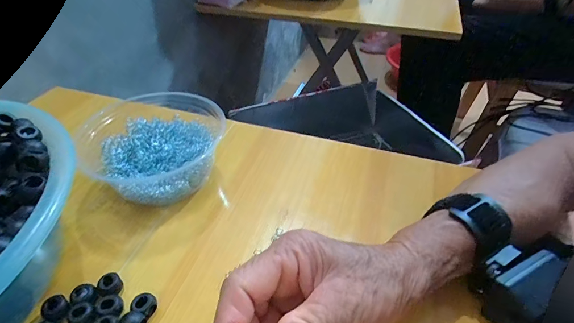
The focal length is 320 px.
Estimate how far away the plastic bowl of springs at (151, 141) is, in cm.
33.9
